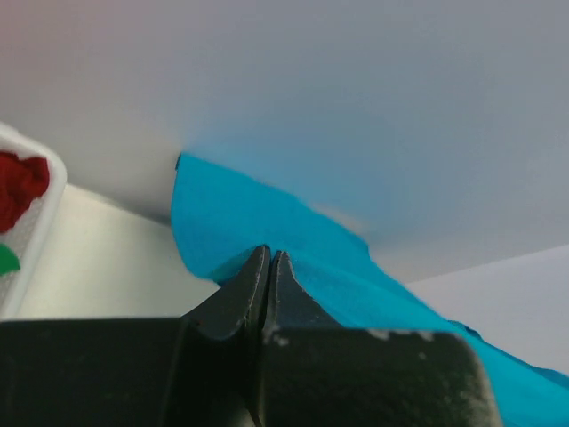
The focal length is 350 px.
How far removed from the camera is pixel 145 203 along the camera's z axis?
568mm

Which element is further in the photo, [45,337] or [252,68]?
[252,68]

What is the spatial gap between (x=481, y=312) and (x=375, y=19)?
0.820 metres

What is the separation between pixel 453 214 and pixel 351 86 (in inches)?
14.86

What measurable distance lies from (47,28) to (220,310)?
34.5cm

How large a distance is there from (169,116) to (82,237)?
23.9 centimetres

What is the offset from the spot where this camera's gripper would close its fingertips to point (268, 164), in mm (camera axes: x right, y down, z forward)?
(-14, -90, 330)

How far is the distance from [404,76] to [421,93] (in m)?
0.035

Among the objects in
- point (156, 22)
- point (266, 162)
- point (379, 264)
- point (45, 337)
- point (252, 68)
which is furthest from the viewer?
point (379, 264)

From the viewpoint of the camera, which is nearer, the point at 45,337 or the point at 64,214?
the point at 45,337

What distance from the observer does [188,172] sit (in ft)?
1.465

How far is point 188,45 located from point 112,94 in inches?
4.42

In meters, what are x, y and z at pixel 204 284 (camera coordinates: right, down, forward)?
(-0.139, 0.119, 0.623)

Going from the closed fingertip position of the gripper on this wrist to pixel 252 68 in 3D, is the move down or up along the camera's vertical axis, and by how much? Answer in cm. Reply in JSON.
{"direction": "up", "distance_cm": 16.1}

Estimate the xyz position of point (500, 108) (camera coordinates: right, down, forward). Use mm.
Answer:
(244, -121, 386)

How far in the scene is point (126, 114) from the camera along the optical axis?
39.4 centimetres

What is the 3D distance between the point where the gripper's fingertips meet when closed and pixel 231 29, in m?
0.239

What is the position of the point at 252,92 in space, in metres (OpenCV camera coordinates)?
(-0.031, -0.131, 0.366)

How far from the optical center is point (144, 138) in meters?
0.431

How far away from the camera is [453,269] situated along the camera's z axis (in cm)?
91.4

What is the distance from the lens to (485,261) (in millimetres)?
870

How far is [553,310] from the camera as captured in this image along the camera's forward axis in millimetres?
768

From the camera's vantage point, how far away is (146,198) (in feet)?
1.821

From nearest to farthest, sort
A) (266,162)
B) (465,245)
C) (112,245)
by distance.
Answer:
(266,162) → (112,245) → (465,245)

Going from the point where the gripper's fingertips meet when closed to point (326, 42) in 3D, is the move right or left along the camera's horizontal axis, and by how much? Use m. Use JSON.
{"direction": "right", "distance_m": 0.045}

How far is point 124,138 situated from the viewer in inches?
16.91
